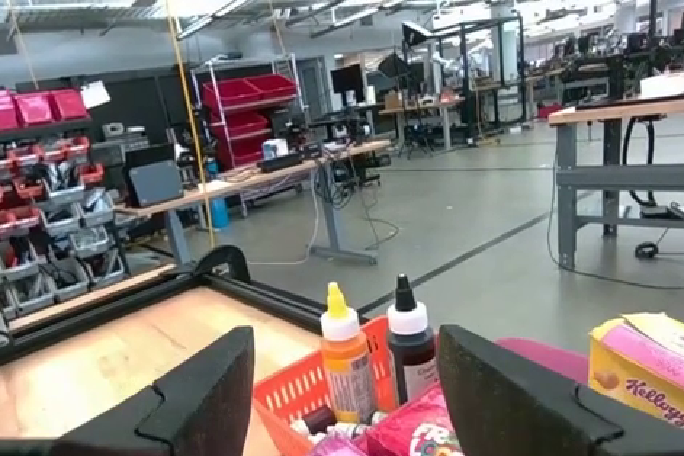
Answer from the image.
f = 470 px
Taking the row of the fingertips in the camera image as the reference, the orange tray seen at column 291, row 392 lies below it.
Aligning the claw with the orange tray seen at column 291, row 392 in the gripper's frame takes 1.7 cm left and 16.6 cm down.
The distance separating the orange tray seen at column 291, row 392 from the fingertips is 26.9 cm.
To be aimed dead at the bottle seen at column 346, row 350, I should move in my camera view down.
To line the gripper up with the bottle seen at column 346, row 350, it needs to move 2.3 cm right.
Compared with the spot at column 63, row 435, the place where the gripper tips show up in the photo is higher.
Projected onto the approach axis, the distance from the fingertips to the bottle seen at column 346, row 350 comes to 19.8 cm.
